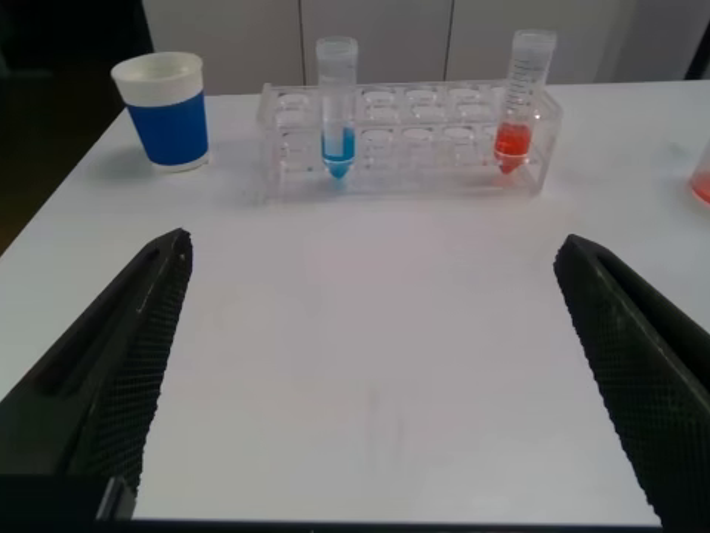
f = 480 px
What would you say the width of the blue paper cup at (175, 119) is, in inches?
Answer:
Probably around 2.5in.
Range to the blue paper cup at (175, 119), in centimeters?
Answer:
42.2cm, roughly.
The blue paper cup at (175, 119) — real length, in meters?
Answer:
0.108m or so.
